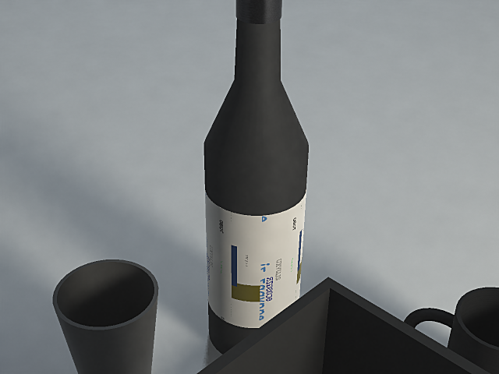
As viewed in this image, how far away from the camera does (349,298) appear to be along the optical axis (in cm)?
36.4

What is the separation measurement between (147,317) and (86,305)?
0.073m

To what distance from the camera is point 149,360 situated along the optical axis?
578mm

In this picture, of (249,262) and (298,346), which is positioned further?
(249,262)

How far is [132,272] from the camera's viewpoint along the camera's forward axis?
1.911 feet

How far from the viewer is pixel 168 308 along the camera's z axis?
0.674 m

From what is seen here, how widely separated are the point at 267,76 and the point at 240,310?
19.2cm

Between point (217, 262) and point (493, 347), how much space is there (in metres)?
0.207

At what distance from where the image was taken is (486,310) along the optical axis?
586 mm

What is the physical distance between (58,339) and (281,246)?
0.220 meters

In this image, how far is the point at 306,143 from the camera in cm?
54.3

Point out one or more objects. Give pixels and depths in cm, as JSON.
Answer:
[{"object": "cup", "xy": [108, 305], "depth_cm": 60.0}, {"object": "mug", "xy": [476, 319], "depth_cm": 59.1}]

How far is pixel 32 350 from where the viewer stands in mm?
631

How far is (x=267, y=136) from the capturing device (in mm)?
513

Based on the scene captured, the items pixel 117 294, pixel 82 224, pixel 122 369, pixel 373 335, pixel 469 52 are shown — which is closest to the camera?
pixel 373 335

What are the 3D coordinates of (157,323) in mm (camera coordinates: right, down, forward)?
(-80, 119, 658)

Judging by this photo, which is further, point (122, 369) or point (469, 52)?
point (469, 52)

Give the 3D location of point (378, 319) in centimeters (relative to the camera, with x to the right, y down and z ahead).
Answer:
(6.0, 6.2, 35.4)
